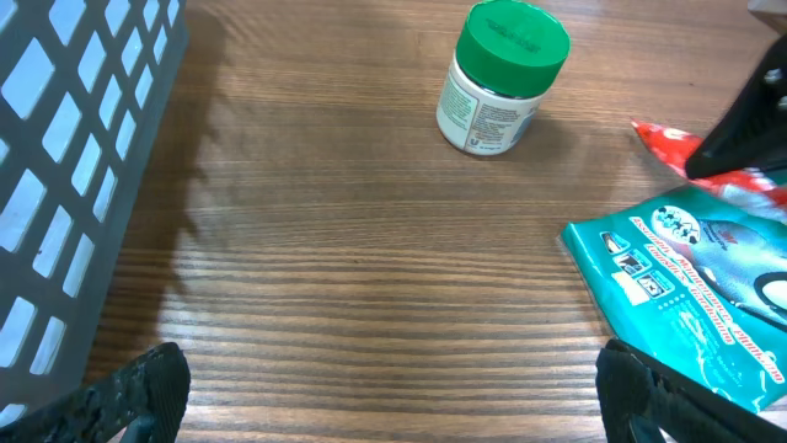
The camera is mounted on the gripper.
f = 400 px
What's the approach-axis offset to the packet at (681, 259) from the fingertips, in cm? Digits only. 14.7
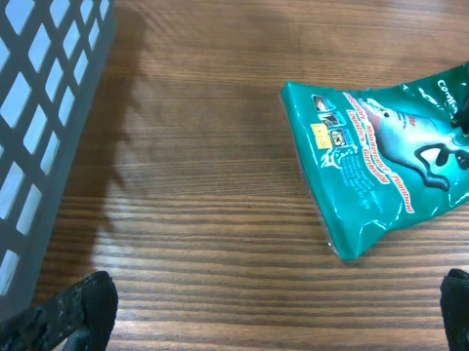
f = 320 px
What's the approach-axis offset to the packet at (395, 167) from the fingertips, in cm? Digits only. 16.7
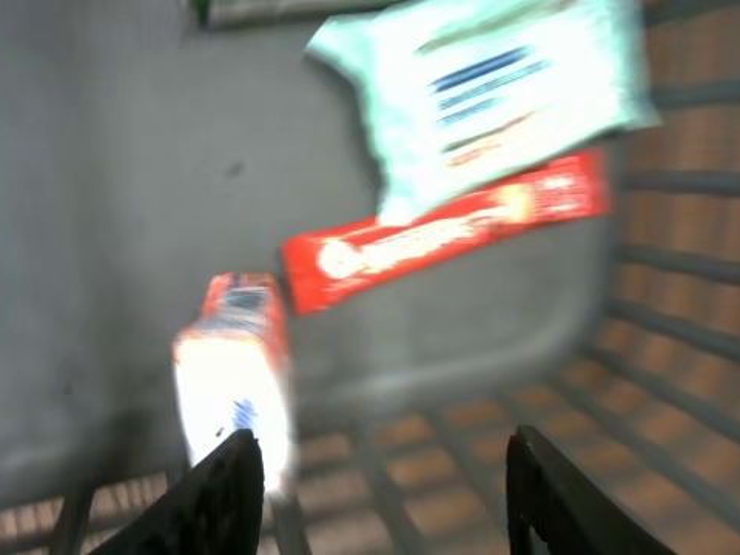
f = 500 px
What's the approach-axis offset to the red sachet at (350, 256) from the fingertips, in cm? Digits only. 12.0
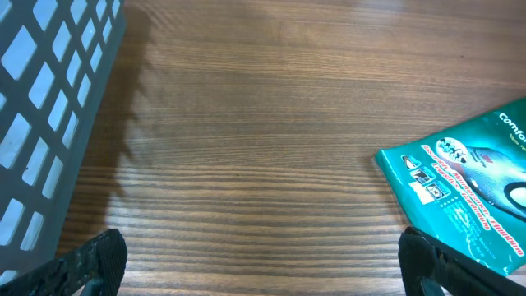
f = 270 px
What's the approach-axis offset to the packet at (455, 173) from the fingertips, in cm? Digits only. 14.8
